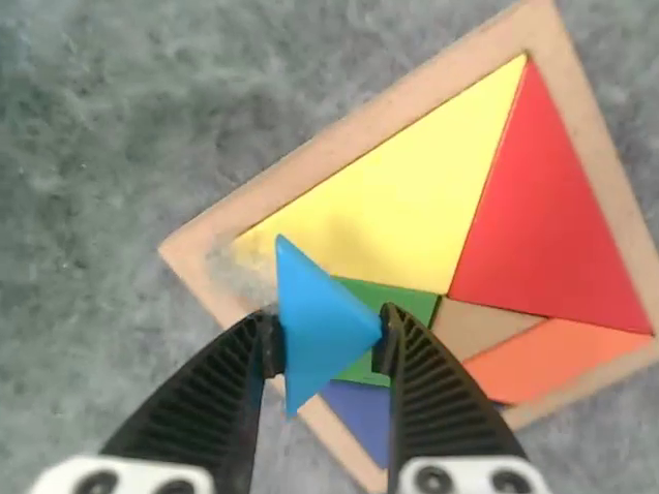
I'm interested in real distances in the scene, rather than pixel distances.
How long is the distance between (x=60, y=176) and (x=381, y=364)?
0.11m

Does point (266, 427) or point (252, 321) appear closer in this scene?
point (252, 321)

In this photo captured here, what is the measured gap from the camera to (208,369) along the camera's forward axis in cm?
9.8

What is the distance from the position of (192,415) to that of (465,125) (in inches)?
3.78

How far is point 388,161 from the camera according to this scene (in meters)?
0.13

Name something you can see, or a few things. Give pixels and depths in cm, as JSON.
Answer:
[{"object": "square wooden tray", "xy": [310, 154], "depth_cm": 12.7}, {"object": "small blue triangle", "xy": [315, 320], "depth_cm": 11.4}, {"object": "green square", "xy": [415, 301], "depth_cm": 14.4}, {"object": "large red triangle", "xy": [542, 216], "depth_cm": 13.6}, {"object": "large yellow triangle", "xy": [413, 206], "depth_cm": 13.3}]

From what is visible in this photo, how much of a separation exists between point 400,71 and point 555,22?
0.129ft

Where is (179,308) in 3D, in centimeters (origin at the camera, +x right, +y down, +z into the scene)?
(-4.9, 2.0, 15.4)

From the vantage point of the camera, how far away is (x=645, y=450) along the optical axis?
0.615ft

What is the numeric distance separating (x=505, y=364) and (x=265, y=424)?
0.09 meters

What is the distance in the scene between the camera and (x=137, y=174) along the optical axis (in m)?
0.14

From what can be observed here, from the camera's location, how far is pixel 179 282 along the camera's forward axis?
5.94 inches

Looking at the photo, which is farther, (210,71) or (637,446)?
(637,446)

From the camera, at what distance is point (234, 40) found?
12.6 centimetres

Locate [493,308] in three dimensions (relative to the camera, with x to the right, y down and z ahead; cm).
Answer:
(5.1, 1.9, 14.7)

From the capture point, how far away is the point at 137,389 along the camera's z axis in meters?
0.17

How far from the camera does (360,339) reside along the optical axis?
11.4 centimetres

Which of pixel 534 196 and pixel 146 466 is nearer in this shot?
pixel 146 466
